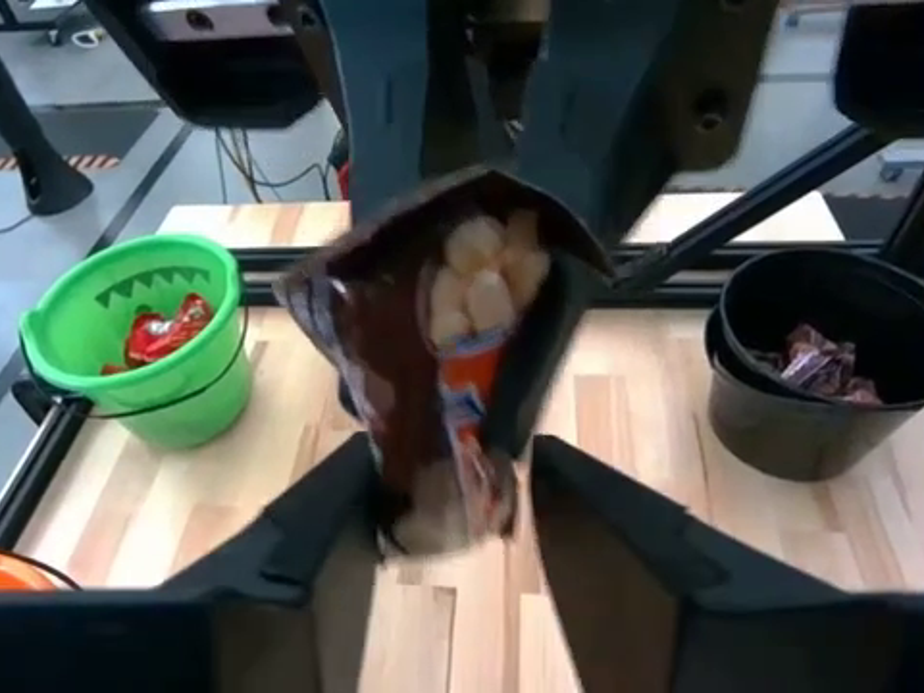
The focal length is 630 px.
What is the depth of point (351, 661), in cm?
8.1
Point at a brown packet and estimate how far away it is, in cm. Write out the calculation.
Position in the image: (447, 424)
Edge pixels: (406, 197), (518, 453)
Apparent span = sqrt((518 - 406)**2 + (453 - 197)**2) = 279 px
True span ~ 3.9 cm
Depth = focal length * true span / apparent span = 630 * 3.9 / 279 = 8.8 cm
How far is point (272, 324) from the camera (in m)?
0.648
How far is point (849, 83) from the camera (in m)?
0.114
